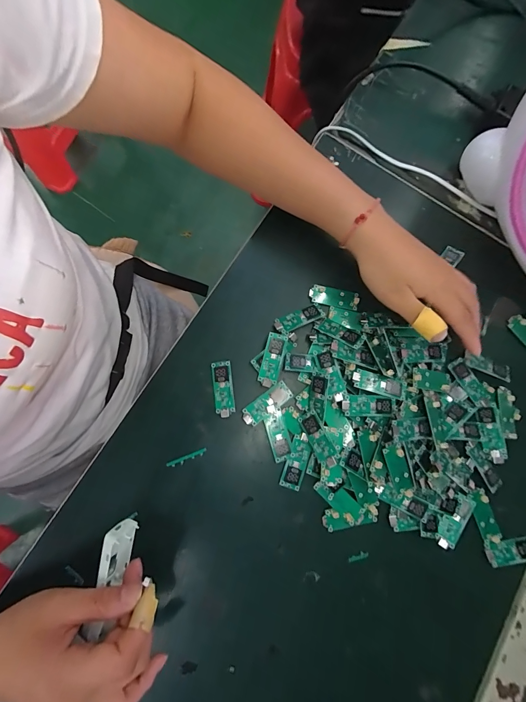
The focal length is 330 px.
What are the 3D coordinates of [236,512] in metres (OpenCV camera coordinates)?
(-0.028, 0.170, 0.343)

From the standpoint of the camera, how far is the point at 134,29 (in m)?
0.223

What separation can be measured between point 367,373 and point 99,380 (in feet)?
0.899

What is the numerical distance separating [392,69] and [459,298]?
0.980 feet

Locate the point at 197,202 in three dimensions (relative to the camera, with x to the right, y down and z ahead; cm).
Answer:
(-21.6, -49.1, 108.1)

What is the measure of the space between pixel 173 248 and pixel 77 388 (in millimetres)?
928

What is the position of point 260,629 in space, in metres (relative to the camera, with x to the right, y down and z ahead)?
(-0.002, 0.247, 0.290)

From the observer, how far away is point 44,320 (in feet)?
0.618

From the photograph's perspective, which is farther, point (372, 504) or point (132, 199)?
point (132, 199)

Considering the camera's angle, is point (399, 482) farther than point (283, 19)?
No

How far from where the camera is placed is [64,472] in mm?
397

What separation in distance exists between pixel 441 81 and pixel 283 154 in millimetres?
253

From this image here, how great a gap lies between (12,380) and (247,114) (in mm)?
272

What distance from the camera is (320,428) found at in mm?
298

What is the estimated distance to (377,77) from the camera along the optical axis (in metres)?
0.383

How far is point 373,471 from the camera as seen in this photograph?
0.285 m

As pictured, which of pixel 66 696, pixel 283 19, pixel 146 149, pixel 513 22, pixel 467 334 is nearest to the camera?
pixel 66 696

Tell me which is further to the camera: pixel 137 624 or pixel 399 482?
pixel 399 482

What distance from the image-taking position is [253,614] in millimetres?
292

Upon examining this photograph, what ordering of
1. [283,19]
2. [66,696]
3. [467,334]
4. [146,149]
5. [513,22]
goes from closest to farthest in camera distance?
1. [66,696]
2. [467,334]
3. [513,22]
4. [283,19]
5. [146,149]

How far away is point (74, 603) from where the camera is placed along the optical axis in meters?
0.215

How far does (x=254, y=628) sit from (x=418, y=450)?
216 mm

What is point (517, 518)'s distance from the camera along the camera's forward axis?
1.027ft
